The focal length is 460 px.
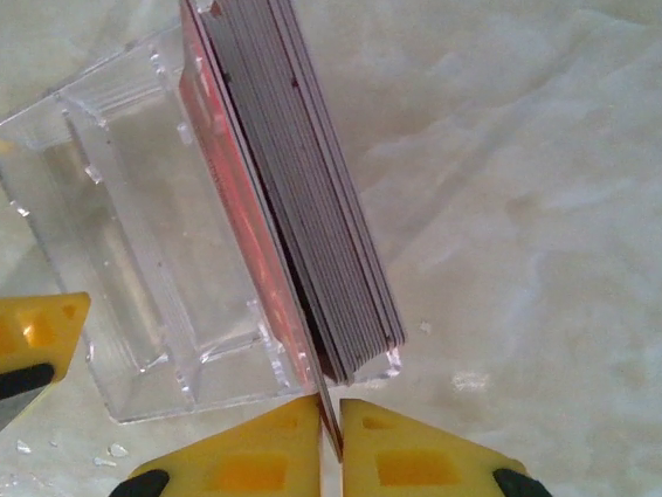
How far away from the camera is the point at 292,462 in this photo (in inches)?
2.65

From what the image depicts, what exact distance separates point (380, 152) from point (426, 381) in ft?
0.307

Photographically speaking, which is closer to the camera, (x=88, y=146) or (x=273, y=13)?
(x=273, y=13)

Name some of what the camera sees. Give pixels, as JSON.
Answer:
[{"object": "clear plastic box", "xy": [131, 256]}]

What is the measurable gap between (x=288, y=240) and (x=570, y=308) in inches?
5.10

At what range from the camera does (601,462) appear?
0.188 metres

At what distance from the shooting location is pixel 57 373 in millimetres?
121

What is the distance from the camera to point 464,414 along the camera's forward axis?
189mm

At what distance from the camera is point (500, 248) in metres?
0.173

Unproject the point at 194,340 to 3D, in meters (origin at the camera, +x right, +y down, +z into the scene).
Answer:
(-0.057, 0.039, 0.193)

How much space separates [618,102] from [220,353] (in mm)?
178

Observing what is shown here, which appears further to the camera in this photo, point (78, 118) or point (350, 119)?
point (350, 119)

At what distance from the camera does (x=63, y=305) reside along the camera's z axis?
0.442ft

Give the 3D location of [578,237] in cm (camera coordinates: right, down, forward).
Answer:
(9.1, -0.4, 16.9)

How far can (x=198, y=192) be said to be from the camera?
179mm

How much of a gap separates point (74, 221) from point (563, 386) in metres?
0.209

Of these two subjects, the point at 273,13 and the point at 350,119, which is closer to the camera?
the point at 273,13

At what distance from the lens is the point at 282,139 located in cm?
9.4
